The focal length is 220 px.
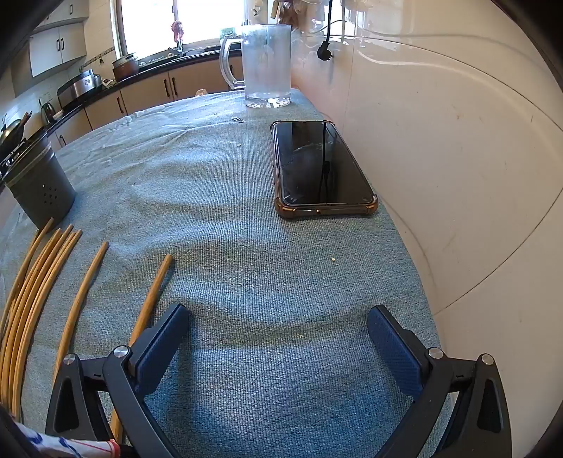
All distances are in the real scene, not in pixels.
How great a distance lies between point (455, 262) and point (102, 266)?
354 millimetres

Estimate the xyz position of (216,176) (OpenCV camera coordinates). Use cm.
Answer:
(-5.5, -6.0, 18.3)

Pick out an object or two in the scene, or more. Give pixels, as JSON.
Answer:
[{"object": "holder", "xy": [42, 186]}]

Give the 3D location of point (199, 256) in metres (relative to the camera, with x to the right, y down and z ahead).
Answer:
(-0.050, 0.008, 0.132)

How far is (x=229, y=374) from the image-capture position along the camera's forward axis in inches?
3.53

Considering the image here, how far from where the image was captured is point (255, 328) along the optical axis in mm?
105

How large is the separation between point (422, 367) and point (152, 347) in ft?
0.340

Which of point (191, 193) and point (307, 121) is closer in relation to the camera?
point (191, 193)

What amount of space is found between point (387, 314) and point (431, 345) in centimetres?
4.5

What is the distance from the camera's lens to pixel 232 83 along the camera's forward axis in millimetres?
302

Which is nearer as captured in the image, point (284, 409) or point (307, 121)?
point (284, 409)

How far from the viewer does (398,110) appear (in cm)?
24.5

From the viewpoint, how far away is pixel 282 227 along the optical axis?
0.481ft

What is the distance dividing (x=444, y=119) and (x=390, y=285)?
218 millimetres

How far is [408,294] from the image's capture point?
114 millimetres

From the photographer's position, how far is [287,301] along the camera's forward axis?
11.4 centimetres

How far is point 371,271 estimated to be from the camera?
125 millimetres

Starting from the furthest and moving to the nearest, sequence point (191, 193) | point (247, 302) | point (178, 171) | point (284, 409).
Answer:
point (178, 171)
point (191, 193)
point (247, 302)
point (284, 409)
